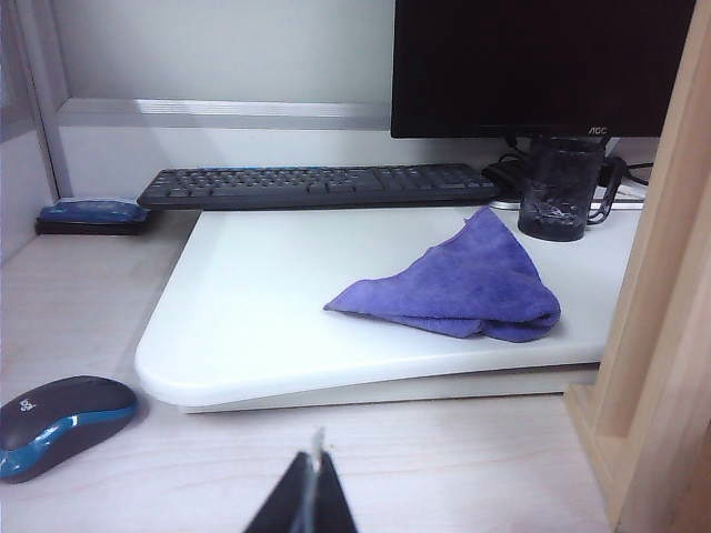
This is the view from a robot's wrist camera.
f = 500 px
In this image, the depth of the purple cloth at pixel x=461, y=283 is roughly 38 centimeters.
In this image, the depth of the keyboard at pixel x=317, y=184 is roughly 64 centimeters.
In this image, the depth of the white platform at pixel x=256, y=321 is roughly 38 centimeters.
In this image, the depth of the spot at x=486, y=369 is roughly 36 centimeters.
